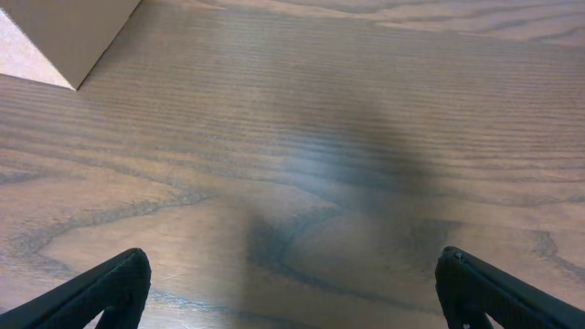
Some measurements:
- What is the depth separation between the spot at (523, 130) and the spot at (535, 49), the farther of the two in cm? Leave out the unit.
= 4.1
- Let me know the depth of the spot at (146, 210). I need it in cm. Leave out the unit.
= 18.4
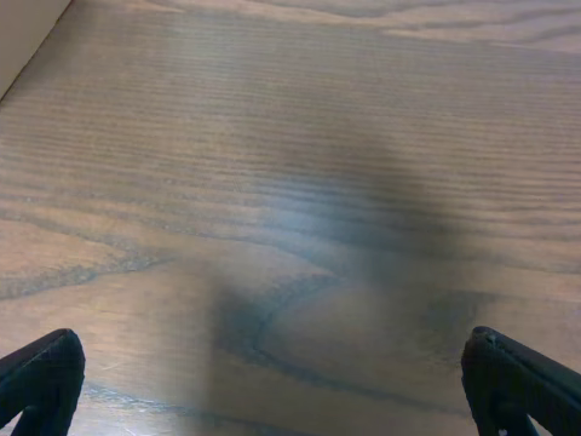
- What is the depth separation between the spot at (300, 321) and the spot at (430, 168), the farther of the two in cm? Leave out the unit.
= 4.4
- Let me know the depth of the spot at (90, 79). I need it in cm. Leave out the unit.
= 23.3
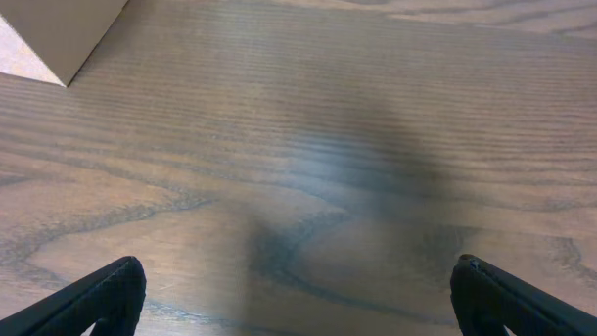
- Let me know the depth of the spot at (23, 163). I need it in cm. Leave out the unit.
= 19.4
